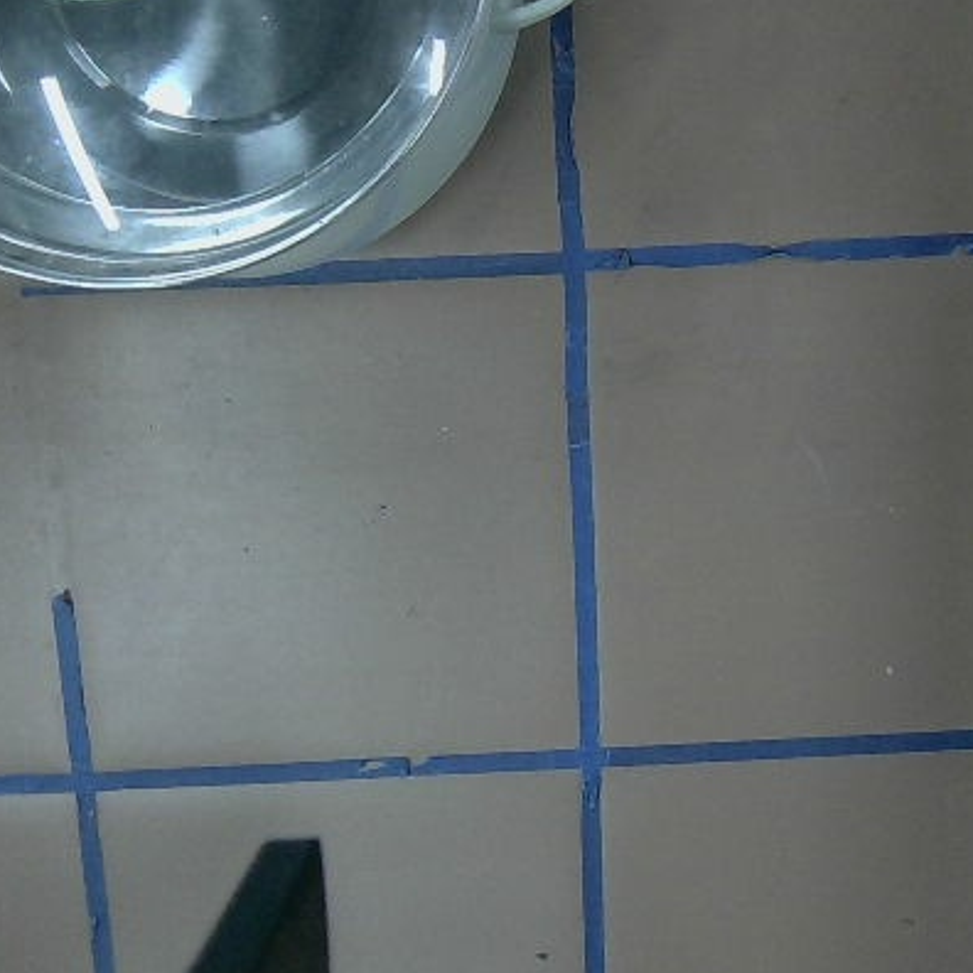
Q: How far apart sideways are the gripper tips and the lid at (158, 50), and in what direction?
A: 174 mm to the left.
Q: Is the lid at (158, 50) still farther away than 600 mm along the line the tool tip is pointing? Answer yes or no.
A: No.
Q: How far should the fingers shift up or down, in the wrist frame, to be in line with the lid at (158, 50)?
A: 177 mm up.
